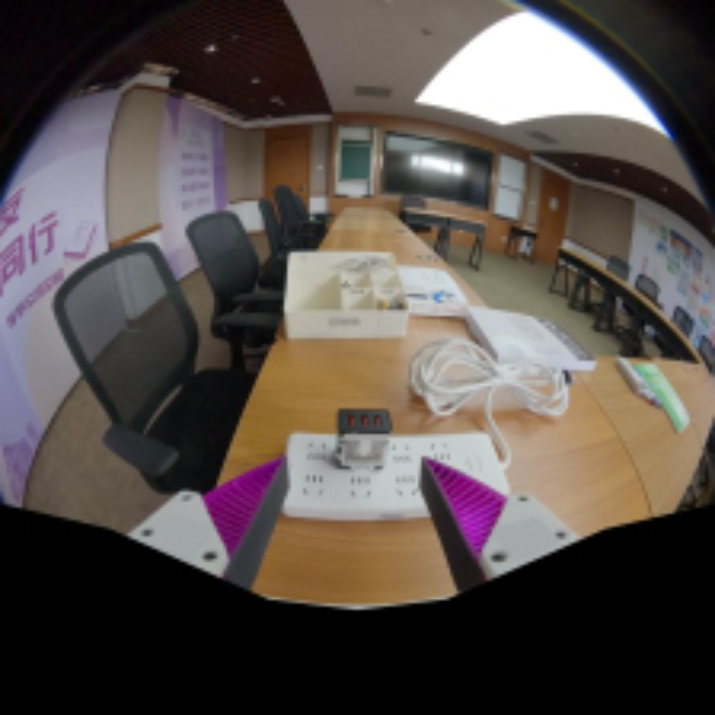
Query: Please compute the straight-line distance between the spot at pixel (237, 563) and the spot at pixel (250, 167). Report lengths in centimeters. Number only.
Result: 587.6
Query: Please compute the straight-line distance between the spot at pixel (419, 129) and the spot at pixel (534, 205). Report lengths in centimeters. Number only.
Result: 307.9
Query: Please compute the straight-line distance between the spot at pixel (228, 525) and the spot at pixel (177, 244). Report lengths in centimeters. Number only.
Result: 355.8
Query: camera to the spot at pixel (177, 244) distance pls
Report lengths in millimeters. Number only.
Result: 2592
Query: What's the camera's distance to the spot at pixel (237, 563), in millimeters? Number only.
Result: 63
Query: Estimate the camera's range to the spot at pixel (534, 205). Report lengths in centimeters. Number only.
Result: 465.5
